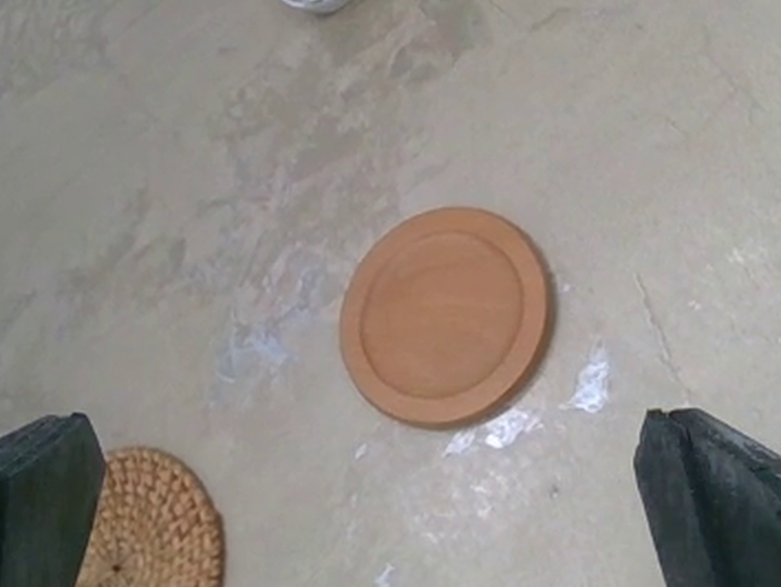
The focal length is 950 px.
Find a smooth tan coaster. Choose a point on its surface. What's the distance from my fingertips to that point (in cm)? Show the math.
Where the fingertips would meet: at (372, 435), depth: about 14.8 cm
Smooth tan coaster: at (444, 332), depth: about 37.3 cm
Forward = object depth - fingertip depth = 37.3 - 14.8 = 22.5 cm
Right of the fingertips: about 1.6 cm
Down from the fingertips: about -0.2 cm
Total distance = sqrt(forward^2 + right^2 + down^2) = sqrt(22.5^2 + 1.6^2 + (-0.2)^2) = 22.6 cm
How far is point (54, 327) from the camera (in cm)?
47.5
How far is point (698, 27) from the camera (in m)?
0.38
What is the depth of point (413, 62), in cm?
43.3
